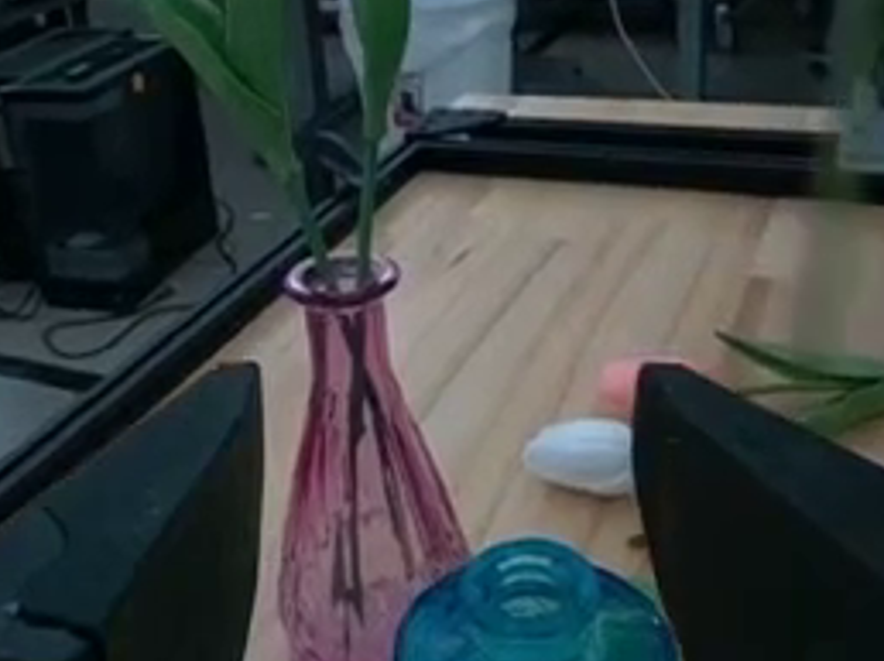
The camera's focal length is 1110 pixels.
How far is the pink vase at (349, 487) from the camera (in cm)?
35.3
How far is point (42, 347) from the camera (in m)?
2.360
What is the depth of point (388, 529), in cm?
34.7
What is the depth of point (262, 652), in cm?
38.9
